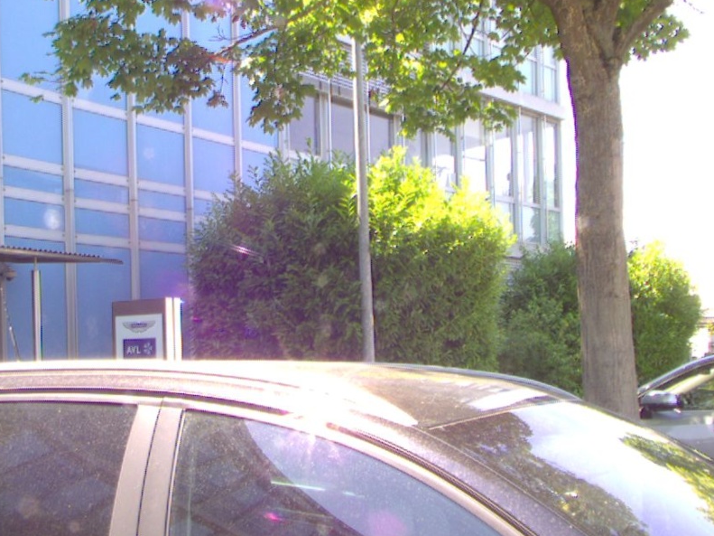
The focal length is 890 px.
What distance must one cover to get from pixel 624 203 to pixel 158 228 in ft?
30.8

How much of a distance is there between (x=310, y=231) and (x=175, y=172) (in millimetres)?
4084

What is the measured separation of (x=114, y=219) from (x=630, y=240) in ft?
30.0

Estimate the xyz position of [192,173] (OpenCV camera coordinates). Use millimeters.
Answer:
(-2673, -1464, 14221)

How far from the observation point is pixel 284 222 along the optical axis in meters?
11.6

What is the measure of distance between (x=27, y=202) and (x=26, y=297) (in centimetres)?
123

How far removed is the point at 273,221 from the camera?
11.3 m

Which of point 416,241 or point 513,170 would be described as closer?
point 416,241

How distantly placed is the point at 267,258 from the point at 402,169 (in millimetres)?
2218

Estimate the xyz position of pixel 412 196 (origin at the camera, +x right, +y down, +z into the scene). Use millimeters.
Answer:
(662, -856, 11621)

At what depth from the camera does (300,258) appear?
36.5 ft

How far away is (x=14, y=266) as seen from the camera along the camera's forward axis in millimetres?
11287

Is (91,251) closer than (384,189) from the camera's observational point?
No

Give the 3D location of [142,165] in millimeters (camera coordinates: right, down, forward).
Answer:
(-3319, -1498, 13482)

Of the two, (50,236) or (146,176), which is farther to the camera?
(146,176)

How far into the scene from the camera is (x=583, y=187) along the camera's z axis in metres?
5.47

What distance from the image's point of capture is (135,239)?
43.3 ft

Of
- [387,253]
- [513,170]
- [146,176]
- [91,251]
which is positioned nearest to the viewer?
[387,253]

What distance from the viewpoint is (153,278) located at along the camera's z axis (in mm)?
13435

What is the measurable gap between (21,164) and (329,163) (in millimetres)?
4105

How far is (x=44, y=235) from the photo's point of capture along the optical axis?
11.8 metres

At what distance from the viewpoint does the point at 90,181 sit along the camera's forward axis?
41.3 ft

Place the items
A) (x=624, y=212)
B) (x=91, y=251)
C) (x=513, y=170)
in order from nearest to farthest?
(x=624, y=212)
(x=91, y=251)
(x=513, y=170)
